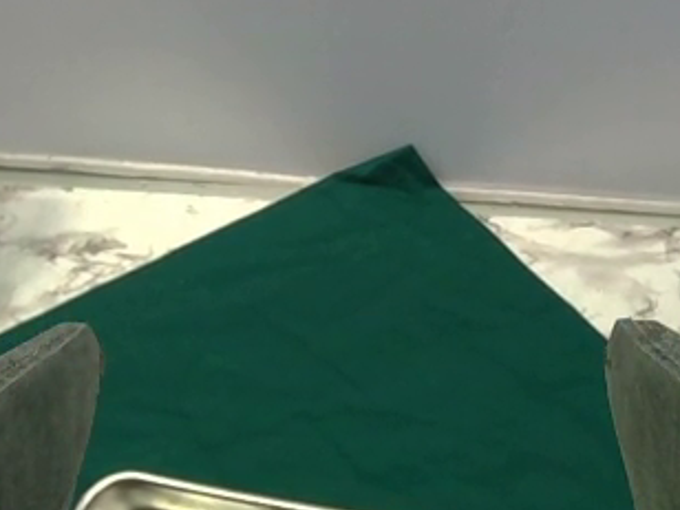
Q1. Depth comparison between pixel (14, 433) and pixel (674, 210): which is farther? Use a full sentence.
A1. Between pixel (14, 433) and pixel (674, 210), the greater distance from the camera belongs to pixel (674, 210).

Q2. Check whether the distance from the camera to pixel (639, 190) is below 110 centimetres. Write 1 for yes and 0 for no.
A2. 1

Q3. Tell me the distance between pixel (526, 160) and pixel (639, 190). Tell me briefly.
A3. Straight-line distance, pixel (526, 160) to pixel (639, 190): 10.4 centimetres.

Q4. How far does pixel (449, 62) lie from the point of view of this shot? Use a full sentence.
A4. The z-distance from the camera to pixel (449, 62) is 70.9 centimetres.

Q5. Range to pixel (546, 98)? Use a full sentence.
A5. From where the picture was taken, pixel (546, 98) is about 71.3 centimetres away.

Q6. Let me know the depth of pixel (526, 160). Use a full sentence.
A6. Along the camera's viewing axis, pixel (526, 160) is 76.5 centimetres out.

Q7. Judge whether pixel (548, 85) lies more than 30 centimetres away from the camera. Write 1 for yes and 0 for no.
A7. 1

